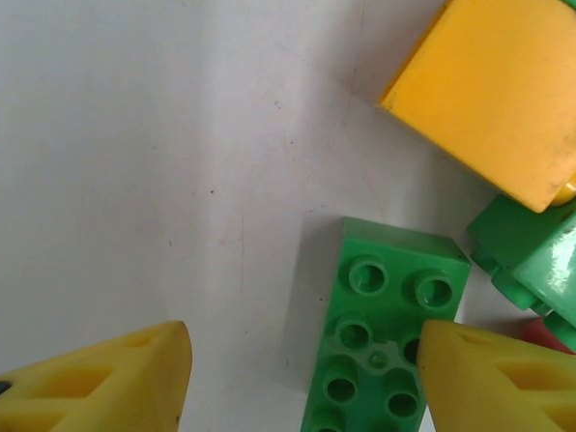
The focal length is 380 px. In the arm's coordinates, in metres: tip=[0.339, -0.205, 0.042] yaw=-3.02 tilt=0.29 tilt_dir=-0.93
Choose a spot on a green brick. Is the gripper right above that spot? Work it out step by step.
Green brick: at (401, 277)
Spot straight below the gripper: (315, 295)
Error right in the picture ≈ 0.023 m
Error up in the picture ≈ 0.015 m
Picture right, in the arm's axes = (cos(yaw), sin(yaw)) = (cos(-3.02), sin(-3.02)) = (-0.993, -0.121)
Picture up, in the arm's axes = (-sin(yaw), cos(yaw)) = (0.121, -0.993)
Move = error right × picture right + error up × picture up = 0.023 × (-0.993, -0.121) + 0.015 × (0.121, -0.993) = (-0.021, -0.018) m
Goal = tip + move = (0.339, -0.205) + (-0.021, -0.018) = (0.318, -0.223) m
Distance to move = √((-0.021)² + (-0.018)²) = 0.028 m
Lined up (within 0.02 m)? 0.028 ≥ 0.02, so no
